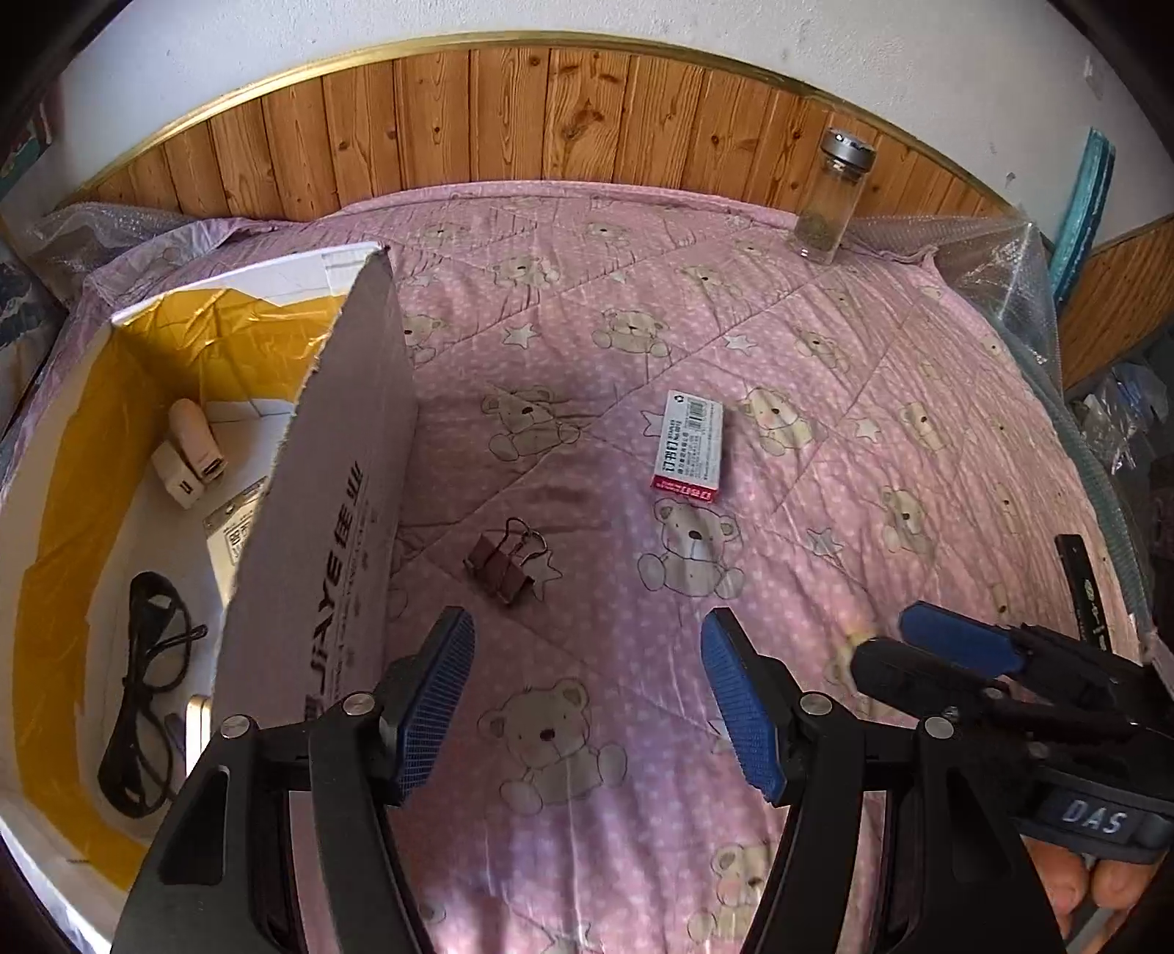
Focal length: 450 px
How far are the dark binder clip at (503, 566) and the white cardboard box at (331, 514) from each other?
9.3 cm.
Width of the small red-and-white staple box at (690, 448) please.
3.8 cm.
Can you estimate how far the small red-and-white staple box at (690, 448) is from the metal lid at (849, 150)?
46.2 cm.
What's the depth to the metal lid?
34.3 cm.
